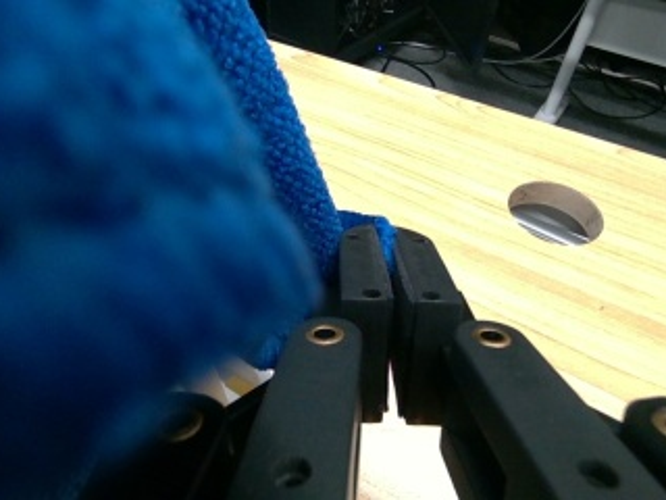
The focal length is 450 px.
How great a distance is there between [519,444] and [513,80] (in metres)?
1.79

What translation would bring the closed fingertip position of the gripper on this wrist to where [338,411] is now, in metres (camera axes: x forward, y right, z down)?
(-0.055, -0.011, 0.014)

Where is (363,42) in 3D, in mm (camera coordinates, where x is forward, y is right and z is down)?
(1537, 104, -707)

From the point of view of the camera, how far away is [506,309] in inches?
7.92

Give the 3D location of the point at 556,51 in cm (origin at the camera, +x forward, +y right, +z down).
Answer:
(160.5, 81.0, -71.9)

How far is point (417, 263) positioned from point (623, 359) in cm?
14.5

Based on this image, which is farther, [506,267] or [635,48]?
[635,48]

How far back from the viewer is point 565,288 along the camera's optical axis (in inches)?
8.23

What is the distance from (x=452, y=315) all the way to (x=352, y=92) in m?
0.28

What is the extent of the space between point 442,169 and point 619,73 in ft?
5.77

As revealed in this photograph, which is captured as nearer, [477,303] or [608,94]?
[477,303]

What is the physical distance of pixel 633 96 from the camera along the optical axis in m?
1.54

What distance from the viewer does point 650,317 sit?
0.20 metres

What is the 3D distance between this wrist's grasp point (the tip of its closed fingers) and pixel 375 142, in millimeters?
187

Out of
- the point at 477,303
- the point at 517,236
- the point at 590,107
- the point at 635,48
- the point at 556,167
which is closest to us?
the point at 477,303

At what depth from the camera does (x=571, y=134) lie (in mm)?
291

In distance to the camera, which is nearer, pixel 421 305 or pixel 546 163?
pixel 421 305

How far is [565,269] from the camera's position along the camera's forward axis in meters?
0.22

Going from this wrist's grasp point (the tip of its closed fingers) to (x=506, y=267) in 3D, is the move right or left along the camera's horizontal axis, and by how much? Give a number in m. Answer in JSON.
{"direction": "right", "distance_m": 0.073}

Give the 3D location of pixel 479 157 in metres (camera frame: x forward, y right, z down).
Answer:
(0.275, 0.090, -0.057)

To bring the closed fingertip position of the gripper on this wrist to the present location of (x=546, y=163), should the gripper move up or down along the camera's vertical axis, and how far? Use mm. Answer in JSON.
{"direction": "up", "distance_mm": 59}

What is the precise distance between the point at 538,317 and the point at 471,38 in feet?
4.51

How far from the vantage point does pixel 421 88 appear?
0.33 meters

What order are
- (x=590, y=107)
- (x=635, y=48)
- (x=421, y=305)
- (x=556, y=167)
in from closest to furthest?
(x=421, y=305)
(x=556, y=167)
(x=635, y=48)
(x=590, y=107)

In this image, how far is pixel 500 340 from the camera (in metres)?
0.07

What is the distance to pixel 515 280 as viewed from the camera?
0.21m

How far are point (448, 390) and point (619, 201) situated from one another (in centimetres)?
22.7
